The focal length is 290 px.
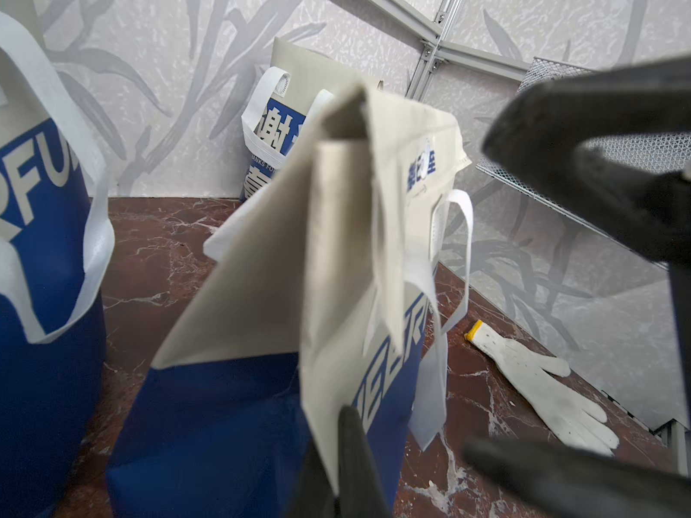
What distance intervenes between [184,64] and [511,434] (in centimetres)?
65.5

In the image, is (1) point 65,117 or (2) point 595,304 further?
(2) point 595,304

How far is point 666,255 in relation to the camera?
84 millimetres

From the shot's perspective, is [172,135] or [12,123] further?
[172,135]

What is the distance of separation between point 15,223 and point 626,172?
0.220 meters

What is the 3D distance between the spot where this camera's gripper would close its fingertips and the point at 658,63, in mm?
105

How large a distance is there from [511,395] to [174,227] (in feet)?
1.743

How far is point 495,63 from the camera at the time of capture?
60.6 cm

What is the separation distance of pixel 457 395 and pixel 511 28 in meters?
0.677

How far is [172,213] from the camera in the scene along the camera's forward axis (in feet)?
1.481

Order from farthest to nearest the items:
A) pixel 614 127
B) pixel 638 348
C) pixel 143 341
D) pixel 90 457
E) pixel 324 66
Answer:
pixel 638 348 → pixel 324 66 → pixel 143 341 → pixel 90 457 → pixel 614 127

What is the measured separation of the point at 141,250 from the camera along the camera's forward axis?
14.49 inches

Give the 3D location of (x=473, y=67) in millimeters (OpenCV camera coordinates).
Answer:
(277, -388, 635)

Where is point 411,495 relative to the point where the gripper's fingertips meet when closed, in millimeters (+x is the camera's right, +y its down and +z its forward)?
(60, 146, 163)

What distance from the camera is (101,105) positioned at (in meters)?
0.400

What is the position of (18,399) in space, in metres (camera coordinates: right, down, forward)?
(-0.151, 0.061, 0.130)

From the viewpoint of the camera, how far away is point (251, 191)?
49.0 centimetres

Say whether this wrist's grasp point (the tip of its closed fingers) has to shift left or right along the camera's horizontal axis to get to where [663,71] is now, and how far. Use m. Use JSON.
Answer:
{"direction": "right", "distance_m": 0.048}

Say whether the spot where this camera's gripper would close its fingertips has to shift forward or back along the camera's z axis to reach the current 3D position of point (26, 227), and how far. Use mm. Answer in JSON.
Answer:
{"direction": "forward", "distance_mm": 36}

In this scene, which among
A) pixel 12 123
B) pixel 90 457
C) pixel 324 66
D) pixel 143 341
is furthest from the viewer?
pixel 324 66

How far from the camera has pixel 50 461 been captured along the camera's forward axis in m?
0.164

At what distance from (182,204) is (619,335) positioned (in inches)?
31.42

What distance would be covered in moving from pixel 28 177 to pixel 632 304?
761mm

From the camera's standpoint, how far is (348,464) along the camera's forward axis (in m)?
0.070

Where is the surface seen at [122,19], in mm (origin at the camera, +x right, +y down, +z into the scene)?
(-290, -292, 369)

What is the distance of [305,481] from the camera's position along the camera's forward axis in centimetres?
6.5

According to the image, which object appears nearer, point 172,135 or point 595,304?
point 172,135
